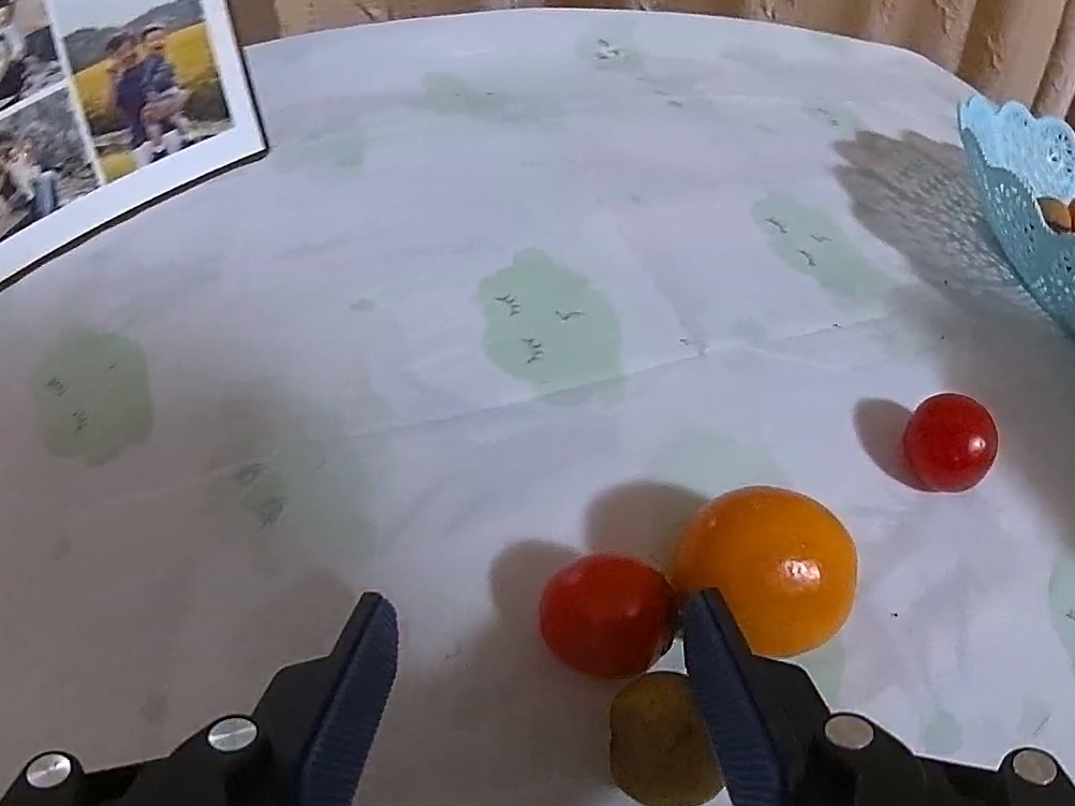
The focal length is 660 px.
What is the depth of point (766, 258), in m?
0.237
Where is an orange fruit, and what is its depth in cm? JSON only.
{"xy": [782, 562], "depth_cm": 11.9}
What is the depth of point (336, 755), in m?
0.075
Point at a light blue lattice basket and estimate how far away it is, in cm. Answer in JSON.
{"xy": [1020, 156], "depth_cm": 28.2}
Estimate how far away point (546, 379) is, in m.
0.191
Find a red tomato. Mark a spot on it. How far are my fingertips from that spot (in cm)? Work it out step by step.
Where the fingertips would meet: at (539, 608), depth ≈ 13.1 cm
Red tomato: at (609, 616), depth ≈ 12.1 cm
Ahead = object depth − fingertip depth = 12.1 − 13.1 = -1.0 cm
Right of the fingertips ≈ 1.3 cm
Down from the fingertips ≈ -0.1 cm
Straight-line distance = √(ahead² + right² + down²) = √((-1.0)² + 1.3² + (-0.1)²) = 1.6 cm
